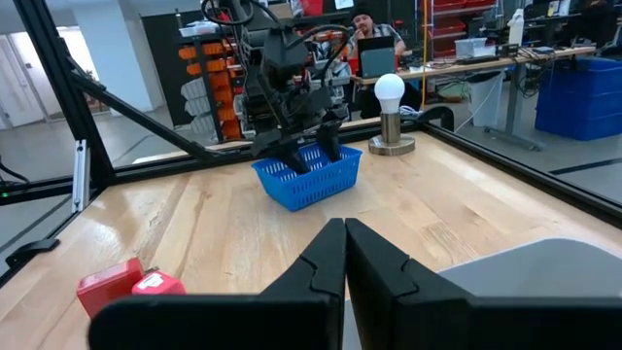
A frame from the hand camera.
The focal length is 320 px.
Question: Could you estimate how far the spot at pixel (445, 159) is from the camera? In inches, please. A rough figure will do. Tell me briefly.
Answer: The camera sees the spot at pixel (445, 159) at a depth of 23 in.

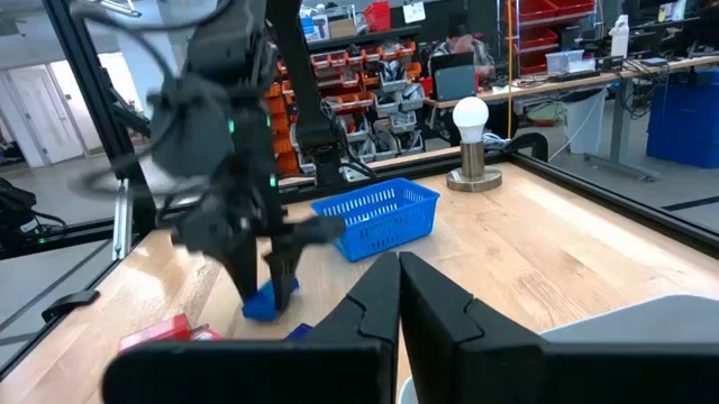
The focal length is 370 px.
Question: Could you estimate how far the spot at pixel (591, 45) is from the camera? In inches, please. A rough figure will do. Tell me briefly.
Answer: The camera sees the spot at pixel (591, 45) at a depth of 101 in.

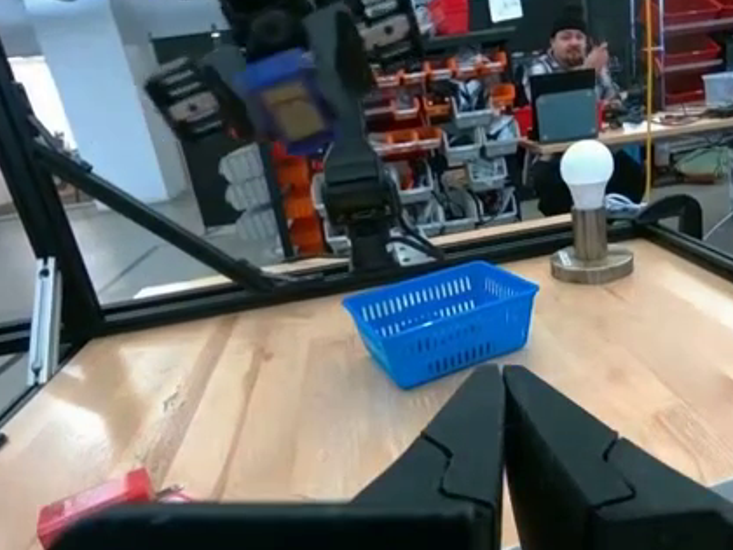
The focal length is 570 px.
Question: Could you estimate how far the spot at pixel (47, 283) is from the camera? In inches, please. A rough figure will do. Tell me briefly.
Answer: The camera sees the spot at pixel (47, 283) at a depth of 27 in.

